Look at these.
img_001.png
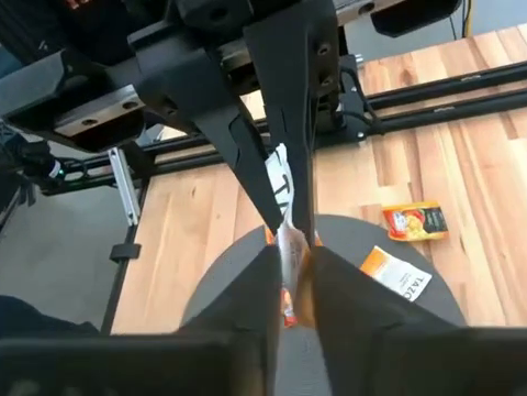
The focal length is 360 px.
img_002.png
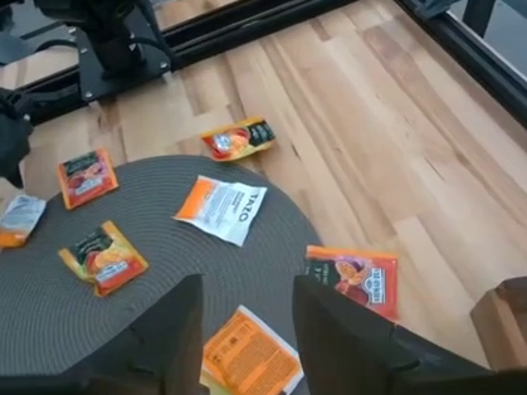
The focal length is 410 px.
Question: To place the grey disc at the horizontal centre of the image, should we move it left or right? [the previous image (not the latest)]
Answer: left

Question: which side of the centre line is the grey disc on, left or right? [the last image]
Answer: left

